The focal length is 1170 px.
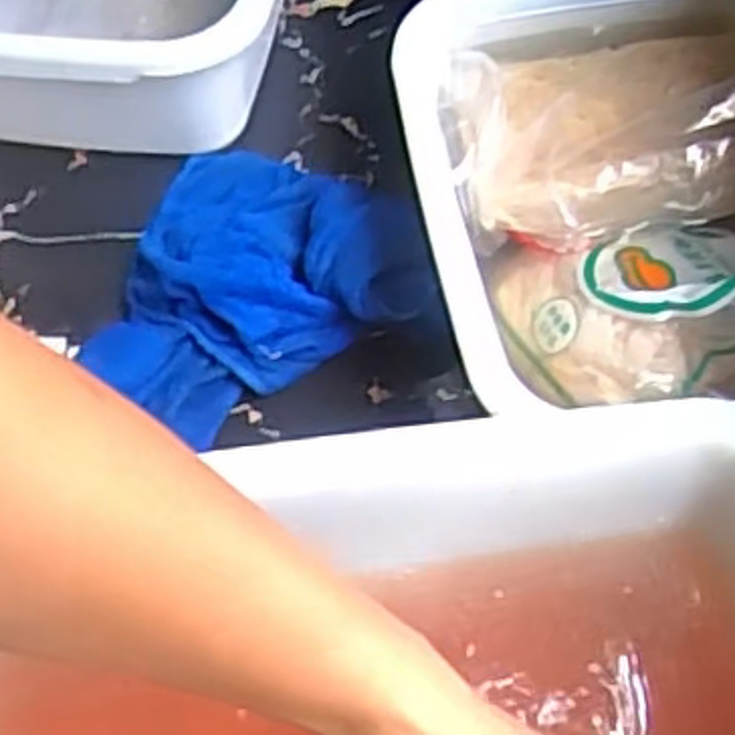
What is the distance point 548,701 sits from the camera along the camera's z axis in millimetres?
466

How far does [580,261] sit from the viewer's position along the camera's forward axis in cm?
57.1

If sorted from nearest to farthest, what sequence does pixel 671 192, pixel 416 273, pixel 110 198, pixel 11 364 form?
1. pixel 11 364
2. pixel 671 192
3. pixel 416 273
4. pixel 110 198

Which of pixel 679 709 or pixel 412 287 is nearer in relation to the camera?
pixel 679 709

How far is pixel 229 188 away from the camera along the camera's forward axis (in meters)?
0.712

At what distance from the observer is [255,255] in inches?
25.74

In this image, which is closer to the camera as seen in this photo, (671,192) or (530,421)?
(530,421)

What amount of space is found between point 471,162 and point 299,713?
30.1 centimetres

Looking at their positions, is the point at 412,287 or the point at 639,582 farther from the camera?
the point at 412,287

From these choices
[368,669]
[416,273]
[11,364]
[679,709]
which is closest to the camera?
[11,364]

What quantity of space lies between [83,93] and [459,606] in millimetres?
420

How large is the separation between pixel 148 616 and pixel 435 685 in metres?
0.101

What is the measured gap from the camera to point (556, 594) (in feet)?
1.600

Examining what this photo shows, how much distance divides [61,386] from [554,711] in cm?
24.9

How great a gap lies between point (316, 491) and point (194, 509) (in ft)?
0.392

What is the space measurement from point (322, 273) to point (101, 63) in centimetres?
16.0

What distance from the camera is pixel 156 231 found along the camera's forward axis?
27.79 inches

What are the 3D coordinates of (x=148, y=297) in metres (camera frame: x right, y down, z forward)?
(-0.124, -0.039, 0.676)

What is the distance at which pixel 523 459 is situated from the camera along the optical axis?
46.1cm

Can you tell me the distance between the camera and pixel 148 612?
34.5cm

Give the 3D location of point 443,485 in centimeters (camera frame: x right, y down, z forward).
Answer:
(3.0, 4.7, 46.2)

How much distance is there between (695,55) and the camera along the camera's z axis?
0.616m

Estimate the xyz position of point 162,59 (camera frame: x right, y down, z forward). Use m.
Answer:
(-0.109, -0.165, 0.648)
